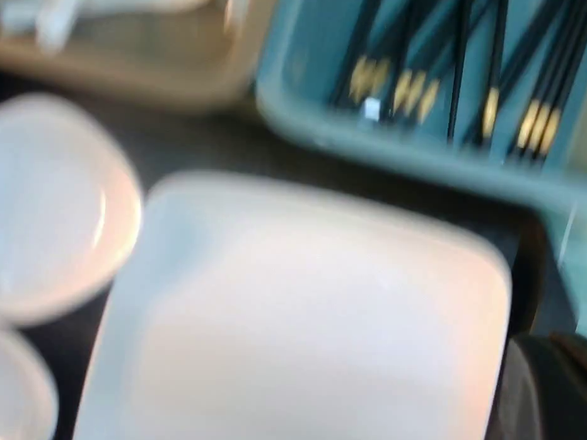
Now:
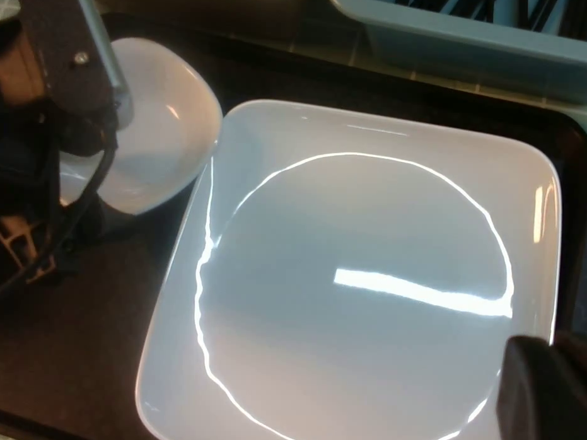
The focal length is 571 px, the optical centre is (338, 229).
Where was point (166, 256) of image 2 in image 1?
[95, 347]
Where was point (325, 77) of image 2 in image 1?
[267, 140]
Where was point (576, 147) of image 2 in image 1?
[535, 243]
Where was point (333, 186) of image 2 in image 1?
[273, 276]
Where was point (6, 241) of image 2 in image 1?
out of view
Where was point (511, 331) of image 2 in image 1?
[445, 438]
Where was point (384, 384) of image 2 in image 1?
out of view
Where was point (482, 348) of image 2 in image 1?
out of view
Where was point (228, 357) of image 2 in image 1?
out of view
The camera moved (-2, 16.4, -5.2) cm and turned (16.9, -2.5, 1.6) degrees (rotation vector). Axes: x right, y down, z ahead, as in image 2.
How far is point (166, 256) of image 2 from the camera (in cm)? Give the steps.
Same point in image 1: (95, 347)
Lens distortion: small
Corrected for the turn = (95, 347) rotated by (-16.9, 2.5, -1.6) degrees = (104, 543)
Parallax in y = 543 - 256 = 287 px
Pixels from centre = 543 - 229 = 314 px
Depth = (focal length * move down - pixels from centre * move ahead) / parallax = (571 * 16.4 - 314 * (-5.2)) / 287 = (9364.4 - (-1632.8)) / 287 = 10997.2 / 287 = 38.3 cm
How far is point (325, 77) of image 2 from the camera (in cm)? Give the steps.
Same point in image 1: (267, 140)
Lens distortion: small
Corrected for the turn = (267, 140) rotated by (-16.9, 2.5, -1.6) degrees = (292, 311)
Parallax in y = 311 - 77 = 234 px
Pixels from centre = 311 - 229 = 82 px
Depth = (focal length * move down - pixels from centre * move ahead) / parallax = (571 * 16.4 - 82 * (-5.2)) / 234 = (9364.4 - (-426.4)) / 234 = 9790.8 / 234 = 41.8 cm
